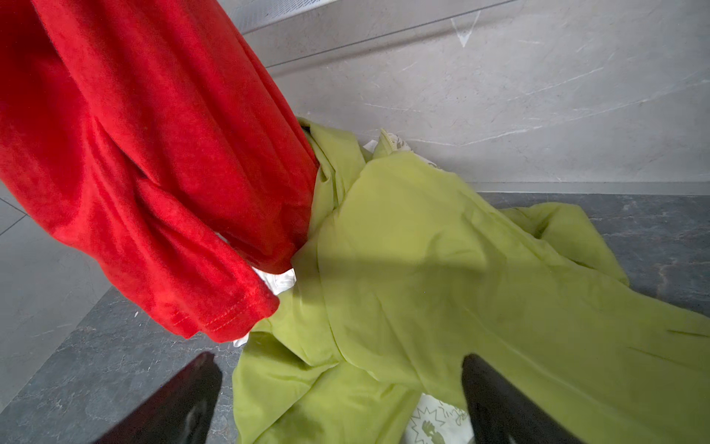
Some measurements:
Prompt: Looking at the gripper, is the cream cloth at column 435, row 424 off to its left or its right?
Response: Right

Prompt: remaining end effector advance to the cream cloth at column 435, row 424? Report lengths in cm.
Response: 6.5 centimeters

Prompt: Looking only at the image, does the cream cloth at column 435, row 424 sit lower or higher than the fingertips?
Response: Lower

